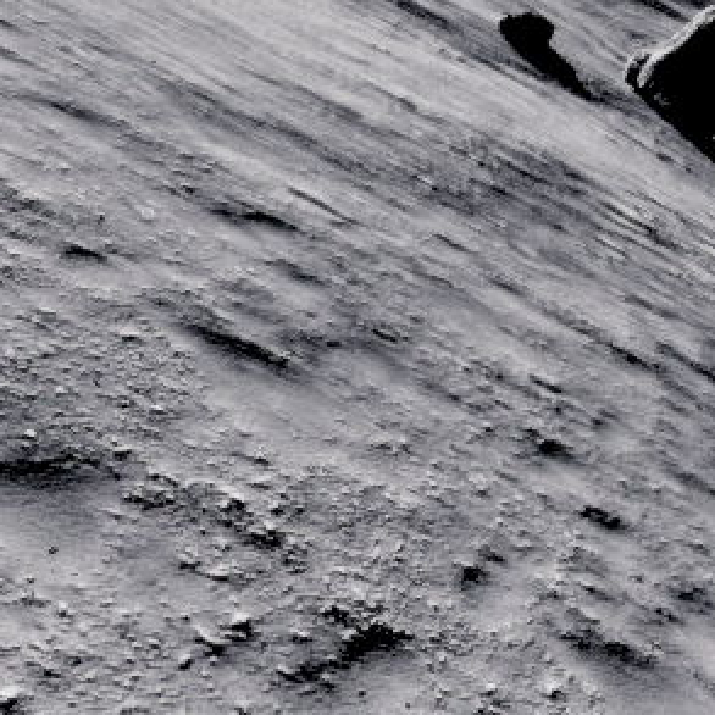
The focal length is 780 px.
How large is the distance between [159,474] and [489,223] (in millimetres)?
10197

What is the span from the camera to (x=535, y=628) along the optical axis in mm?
5707

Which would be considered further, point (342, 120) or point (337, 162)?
point (342, 120)

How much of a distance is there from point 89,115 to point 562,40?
4228 cm

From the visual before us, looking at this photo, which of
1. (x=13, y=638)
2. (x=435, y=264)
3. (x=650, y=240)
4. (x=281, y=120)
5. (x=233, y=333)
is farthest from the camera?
(x=650, y=240)

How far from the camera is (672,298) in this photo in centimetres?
1577

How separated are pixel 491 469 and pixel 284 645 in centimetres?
345

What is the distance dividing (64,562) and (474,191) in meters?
12.6

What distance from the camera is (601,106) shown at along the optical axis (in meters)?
35.2

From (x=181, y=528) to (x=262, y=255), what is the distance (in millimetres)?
4345

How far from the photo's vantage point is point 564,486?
25.5 ft

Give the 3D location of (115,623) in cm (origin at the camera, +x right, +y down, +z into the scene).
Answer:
(-128, 143, 409)

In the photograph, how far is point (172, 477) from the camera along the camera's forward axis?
17.1 feet

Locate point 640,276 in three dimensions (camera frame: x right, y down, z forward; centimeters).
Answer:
(578, -153, 1604)

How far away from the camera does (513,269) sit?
41.8 feet

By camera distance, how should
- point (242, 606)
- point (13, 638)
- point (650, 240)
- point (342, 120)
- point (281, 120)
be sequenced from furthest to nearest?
point (650, 240)
point (342, 120)
point (281, 120)
point (242, 606)
point (13, 638)

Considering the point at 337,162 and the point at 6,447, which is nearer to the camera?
the point at 6,447

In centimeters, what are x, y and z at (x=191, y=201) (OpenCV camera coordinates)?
(-169, -152, 891)

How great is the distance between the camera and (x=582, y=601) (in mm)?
6297

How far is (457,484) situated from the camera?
6900mm

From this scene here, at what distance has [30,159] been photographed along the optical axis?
7.96m

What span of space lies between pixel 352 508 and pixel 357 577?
0.70 m

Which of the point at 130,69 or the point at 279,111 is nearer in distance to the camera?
the point at 130,69
